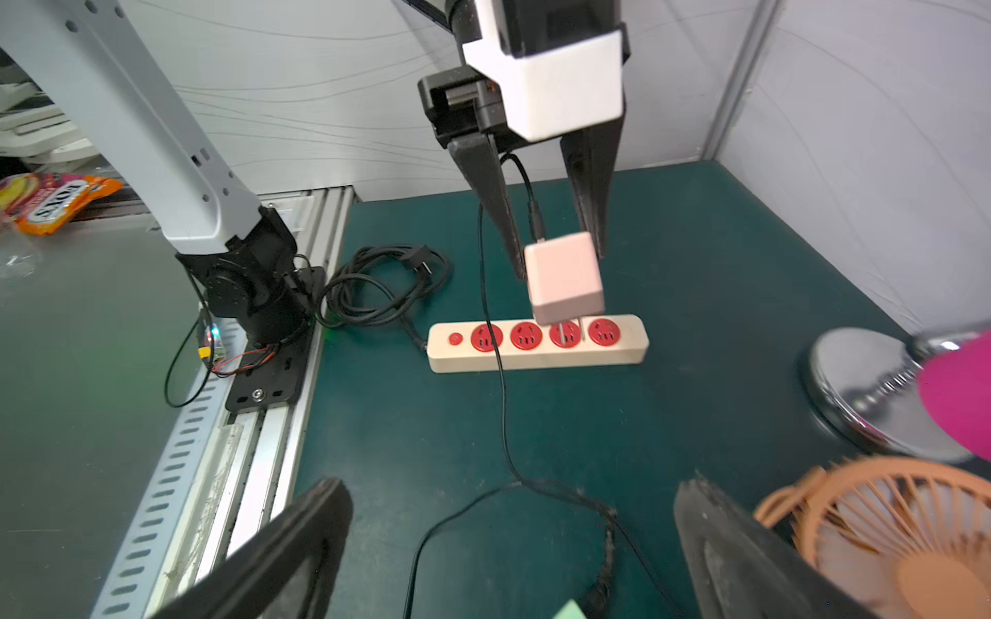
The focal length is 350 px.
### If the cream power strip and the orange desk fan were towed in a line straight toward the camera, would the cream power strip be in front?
no

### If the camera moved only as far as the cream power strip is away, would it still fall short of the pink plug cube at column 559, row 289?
no

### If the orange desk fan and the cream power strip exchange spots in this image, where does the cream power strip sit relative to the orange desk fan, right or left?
right

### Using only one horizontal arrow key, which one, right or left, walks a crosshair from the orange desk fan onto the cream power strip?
left

